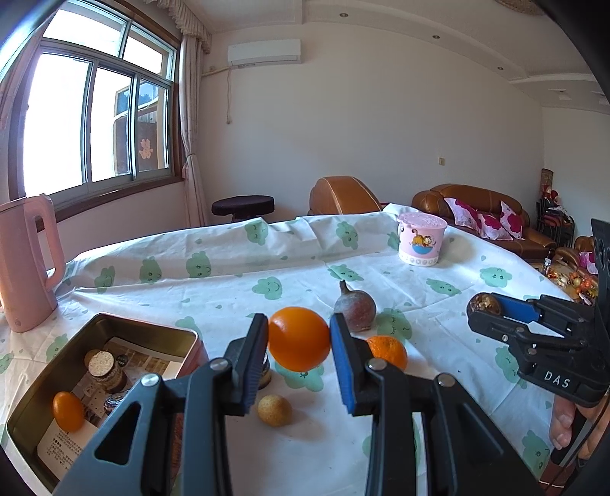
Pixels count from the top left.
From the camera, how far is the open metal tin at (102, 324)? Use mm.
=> 190 mm
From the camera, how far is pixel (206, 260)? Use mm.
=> 376 mm
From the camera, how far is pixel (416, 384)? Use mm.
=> 67 mm
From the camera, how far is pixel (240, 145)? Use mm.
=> 2234 mm
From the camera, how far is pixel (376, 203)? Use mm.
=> 1309 mm
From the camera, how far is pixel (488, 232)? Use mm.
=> 1788 mm
